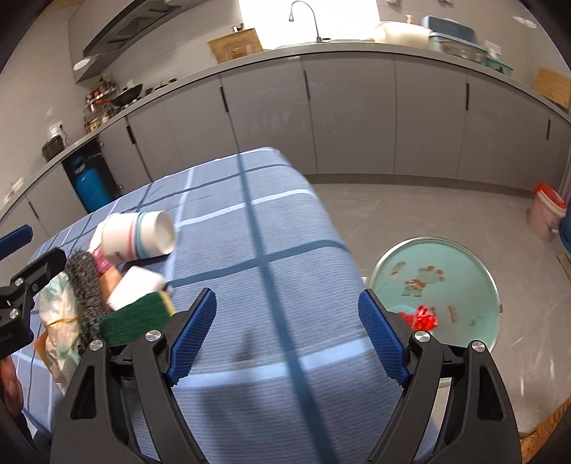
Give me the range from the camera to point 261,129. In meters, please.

1.054m

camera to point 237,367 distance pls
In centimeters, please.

13.1cm

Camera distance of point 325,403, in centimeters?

10.3cm

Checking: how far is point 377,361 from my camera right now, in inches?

4.6in

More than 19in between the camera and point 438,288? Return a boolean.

False

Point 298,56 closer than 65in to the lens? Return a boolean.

True

